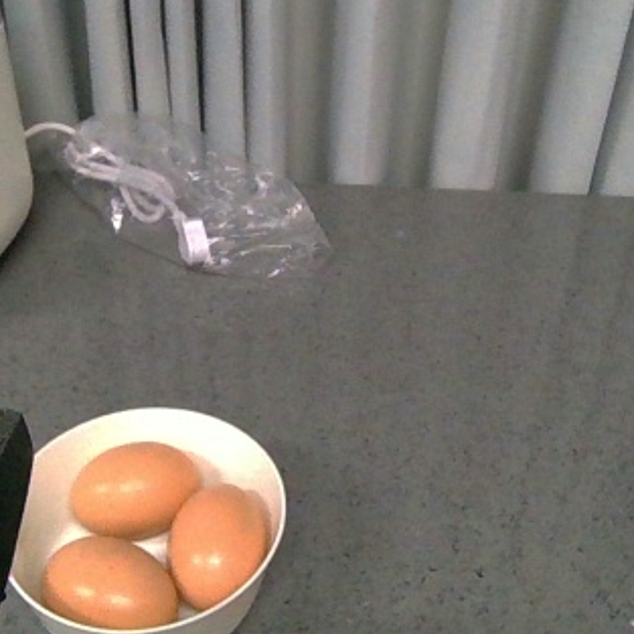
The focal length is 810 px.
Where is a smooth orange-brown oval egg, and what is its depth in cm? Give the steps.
Location: (102, 580)
Edges: (43, 583), (171, 583)
Size in the image = 171 - 43 = 128 px
Actual size ~ 5.0 cm
Distance from the camera = focal length * actual size / size in the image = 810 * 5.0 / 128 = 31.6 cm
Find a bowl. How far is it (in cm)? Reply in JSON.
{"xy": [227, 456], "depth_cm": 37.7}
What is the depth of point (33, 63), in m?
0.690
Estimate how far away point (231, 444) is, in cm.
37.6
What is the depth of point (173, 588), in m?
0.321
